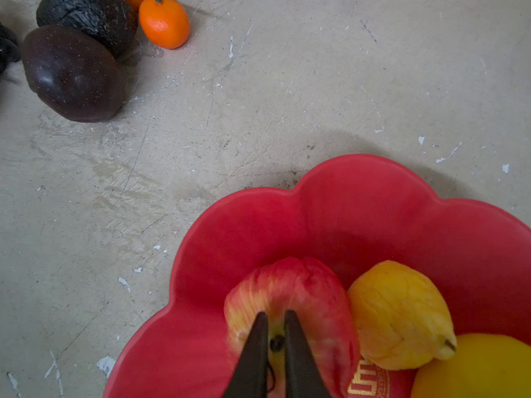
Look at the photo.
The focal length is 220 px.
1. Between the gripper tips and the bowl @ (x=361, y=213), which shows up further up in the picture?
In the picture, the bowl @ (x=361, y=213) appears further up.
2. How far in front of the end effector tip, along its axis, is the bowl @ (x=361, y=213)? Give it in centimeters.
About 6.5 cm along the axis.
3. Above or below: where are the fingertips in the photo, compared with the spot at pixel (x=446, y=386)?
In the photo, the fingertips are above the spot at pixel (x=446, y=386).
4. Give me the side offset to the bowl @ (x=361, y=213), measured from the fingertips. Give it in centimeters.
Probably 6.0 cm right.
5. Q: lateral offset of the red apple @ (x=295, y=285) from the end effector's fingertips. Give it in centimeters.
Estimate: 1.1 cm right.
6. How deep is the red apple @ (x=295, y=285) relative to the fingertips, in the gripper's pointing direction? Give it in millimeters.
Approximately 10 mm.
